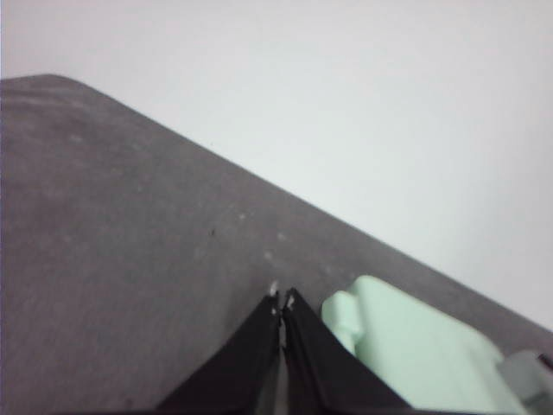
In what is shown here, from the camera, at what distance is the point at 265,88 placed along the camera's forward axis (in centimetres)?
68.4

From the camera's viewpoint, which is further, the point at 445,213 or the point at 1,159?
the point at 445,213

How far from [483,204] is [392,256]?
203 mm

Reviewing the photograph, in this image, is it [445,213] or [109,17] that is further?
[445,213]

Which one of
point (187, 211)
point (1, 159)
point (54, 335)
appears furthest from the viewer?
point (187, 211)

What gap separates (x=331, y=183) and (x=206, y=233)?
34.2cm

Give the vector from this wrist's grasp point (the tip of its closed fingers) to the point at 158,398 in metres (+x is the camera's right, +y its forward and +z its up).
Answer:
(-0.084, 0.140, -0.097)

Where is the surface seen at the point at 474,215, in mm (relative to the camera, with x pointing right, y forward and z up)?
(372, 766, -15)

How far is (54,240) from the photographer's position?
334 millimetres

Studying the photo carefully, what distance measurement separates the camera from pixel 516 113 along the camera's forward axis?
69.1cm

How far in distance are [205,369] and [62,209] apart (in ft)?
1.164

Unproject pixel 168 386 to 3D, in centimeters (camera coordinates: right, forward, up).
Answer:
(-8.0, 27.5, -12.4)

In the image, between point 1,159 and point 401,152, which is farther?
point 401,152

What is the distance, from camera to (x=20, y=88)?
54.3 centimetres

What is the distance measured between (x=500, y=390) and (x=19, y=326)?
357 millimetres

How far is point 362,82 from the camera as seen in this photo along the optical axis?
2.222ft

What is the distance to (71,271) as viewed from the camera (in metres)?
0.315

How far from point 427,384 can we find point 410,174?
0.520 meters

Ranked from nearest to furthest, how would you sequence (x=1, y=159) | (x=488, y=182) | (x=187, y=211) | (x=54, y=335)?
1. (x=54, y=335)
2. (x=1, y=159)
3. (x=187, y=211)
4. (x=488, y=182)

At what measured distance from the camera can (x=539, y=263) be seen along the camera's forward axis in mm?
804

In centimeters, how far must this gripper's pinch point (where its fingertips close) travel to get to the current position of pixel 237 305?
27.5

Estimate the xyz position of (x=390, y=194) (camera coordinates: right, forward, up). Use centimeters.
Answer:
(20.6, 75.4, 2.5)

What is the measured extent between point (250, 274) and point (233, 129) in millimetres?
349

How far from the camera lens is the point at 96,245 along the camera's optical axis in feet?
1.167

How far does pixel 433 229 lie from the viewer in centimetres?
78.0

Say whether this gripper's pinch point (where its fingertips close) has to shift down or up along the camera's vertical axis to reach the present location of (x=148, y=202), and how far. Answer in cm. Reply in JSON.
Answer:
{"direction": "up", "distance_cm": 3.6}

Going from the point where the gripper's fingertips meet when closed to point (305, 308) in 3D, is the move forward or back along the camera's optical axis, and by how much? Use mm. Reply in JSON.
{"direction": "back", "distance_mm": 21}
